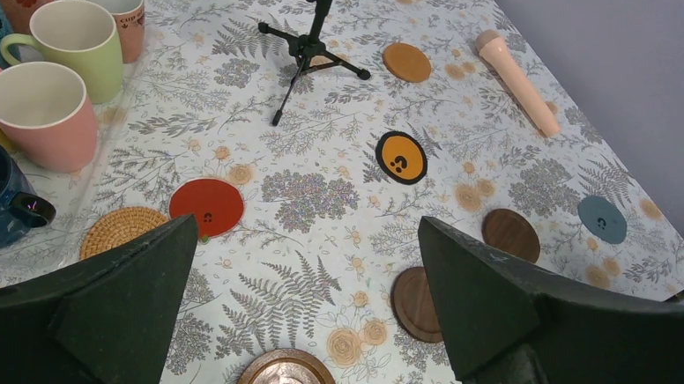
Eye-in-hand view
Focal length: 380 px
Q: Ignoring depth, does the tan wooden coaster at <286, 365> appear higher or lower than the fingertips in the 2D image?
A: lower
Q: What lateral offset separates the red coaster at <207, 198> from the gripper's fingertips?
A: left: 12.4 cm
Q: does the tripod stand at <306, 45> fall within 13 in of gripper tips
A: nope
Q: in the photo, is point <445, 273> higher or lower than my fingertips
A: lower
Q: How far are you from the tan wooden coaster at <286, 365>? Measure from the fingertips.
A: 29.4 cm
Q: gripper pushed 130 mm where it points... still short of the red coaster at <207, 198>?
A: yep
